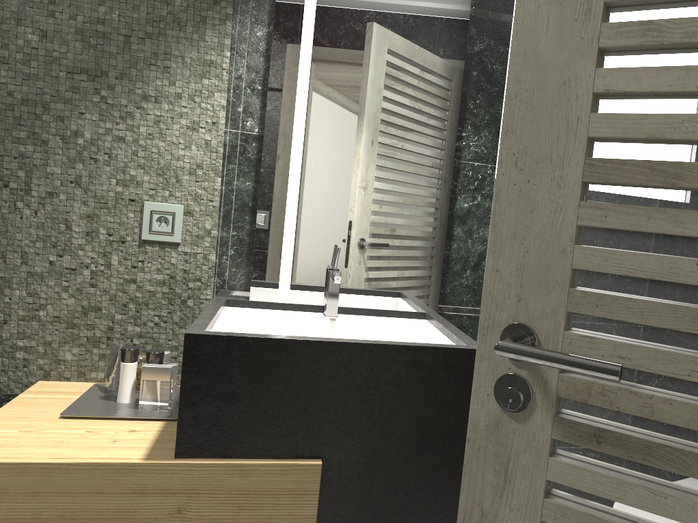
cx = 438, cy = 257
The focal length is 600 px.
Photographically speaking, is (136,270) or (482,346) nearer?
(482,346)

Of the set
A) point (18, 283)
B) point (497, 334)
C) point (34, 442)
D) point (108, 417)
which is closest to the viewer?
point (497, 334)

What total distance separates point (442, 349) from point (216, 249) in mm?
933

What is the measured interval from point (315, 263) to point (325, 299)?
13 cm

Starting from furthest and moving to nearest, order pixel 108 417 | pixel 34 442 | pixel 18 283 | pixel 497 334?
pixel 18 283, pixel 108 417, pixel 34 442, pixel 497 334

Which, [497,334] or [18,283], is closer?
[497,334]

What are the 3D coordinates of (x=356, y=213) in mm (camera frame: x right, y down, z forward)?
(-294, -156, 2130)

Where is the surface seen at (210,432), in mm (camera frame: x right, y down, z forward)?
(-583, 449, 1520)

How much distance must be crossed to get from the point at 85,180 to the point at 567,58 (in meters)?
1.72

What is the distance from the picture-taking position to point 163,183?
6.60ft

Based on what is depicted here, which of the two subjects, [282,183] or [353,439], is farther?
[282,183]

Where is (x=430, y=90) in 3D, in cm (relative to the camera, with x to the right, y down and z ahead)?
(-3, -60, 216)

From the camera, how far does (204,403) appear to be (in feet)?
4.96

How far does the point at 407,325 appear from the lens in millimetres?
2084

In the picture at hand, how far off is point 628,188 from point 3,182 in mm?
1958

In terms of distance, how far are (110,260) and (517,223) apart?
161 centimetres

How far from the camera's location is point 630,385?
2.87 ft

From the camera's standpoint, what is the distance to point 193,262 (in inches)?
80.9

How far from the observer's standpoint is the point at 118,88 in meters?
1.95

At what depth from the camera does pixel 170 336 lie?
80.9 inches

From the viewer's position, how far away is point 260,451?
1555mm

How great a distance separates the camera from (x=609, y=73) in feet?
2.85

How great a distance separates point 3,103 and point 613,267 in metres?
1.98
